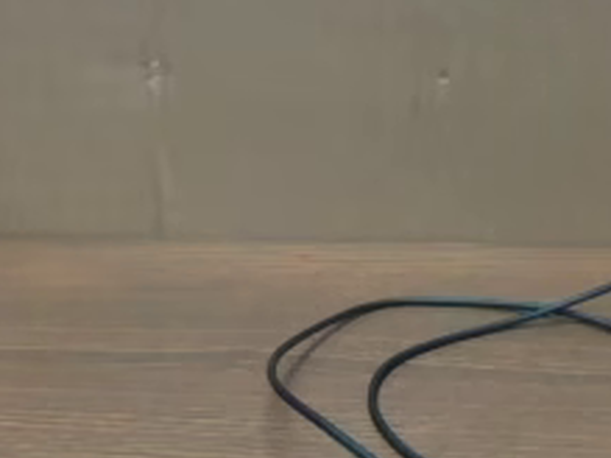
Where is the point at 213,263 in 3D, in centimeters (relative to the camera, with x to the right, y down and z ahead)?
(-6.2, 2.4, 61.2)

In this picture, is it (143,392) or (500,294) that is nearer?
(143,392)

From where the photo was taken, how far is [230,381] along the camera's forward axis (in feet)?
1.56

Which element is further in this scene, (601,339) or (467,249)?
(467,249)

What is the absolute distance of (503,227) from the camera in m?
0.62

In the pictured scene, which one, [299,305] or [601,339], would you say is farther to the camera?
[299,305]

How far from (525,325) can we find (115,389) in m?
0.23

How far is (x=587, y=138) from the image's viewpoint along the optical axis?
59.6cm

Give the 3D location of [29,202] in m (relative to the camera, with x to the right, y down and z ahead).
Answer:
(-0.198, -0.018, 0.653)

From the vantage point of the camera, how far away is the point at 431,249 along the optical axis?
2.046ft

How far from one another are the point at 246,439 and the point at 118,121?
0.923ft

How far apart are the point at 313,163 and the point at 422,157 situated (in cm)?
7.4

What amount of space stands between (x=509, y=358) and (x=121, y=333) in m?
0.22

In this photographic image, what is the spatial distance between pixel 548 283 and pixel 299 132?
19.1 centimetres

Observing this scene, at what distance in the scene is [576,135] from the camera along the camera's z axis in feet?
1.96

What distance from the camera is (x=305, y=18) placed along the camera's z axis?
0.59 metres

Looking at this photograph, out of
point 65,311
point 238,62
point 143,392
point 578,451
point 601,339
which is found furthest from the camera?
point 238,62

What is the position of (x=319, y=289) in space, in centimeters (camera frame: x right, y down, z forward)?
(0.9, 3.8, 57.2)

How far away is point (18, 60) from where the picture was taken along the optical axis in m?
0.62

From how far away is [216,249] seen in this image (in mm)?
632

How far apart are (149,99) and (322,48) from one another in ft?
0.40

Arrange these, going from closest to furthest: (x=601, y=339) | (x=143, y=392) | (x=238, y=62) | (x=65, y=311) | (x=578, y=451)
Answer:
(x=578, y=451) < (x=143, y=392) < (x=601, y=339) < (x=65, y=311) < (x=238, y=62)

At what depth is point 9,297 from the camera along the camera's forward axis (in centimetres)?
57.0
